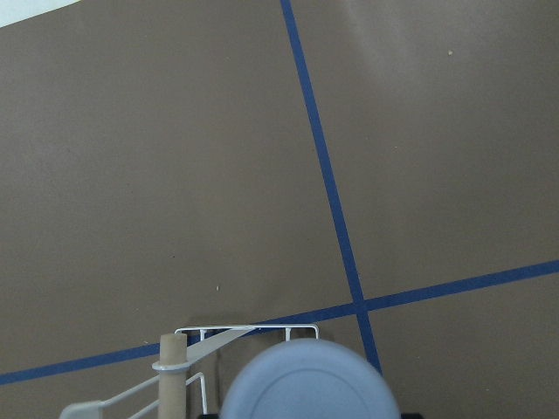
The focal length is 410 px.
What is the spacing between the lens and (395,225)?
371 mm

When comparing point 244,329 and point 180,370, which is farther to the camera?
point 244,329

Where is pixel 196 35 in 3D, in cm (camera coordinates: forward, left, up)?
(44.0, 8.9, 19.1)

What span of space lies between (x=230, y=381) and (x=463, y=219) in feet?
0.84

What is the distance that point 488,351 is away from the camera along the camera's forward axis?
1.120ft

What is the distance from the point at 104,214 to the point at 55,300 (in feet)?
0.33

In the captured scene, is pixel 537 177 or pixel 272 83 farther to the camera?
pixel 272 83

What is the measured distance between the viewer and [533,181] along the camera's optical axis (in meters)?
0.36

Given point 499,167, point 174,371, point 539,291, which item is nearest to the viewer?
point 174,371

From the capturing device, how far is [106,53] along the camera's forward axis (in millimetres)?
455

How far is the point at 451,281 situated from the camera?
14.00 inches

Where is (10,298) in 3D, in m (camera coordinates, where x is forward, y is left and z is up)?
(0.424, 0.282, -0.092)

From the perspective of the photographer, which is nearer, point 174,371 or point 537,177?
point 174,371

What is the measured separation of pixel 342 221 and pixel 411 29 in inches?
8.00

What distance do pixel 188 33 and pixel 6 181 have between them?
0.26 m

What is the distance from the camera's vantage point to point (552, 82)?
369 millimetres

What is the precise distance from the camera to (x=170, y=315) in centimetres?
39.2

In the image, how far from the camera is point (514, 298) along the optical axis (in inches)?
13.57

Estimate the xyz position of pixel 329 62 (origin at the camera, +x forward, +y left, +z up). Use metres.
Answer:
(0.408, -0.051, 0.150)

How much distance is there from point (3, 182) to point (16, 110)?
0.09 m

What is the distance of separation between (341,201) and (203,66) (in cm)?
20.7

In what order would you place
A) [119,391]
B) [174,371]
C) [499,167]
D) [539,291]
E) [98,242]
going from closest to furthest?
[174,371]
[539,291]
[499,167]
[119,391]
[98,242]

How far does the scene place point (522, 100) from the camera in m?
0.37
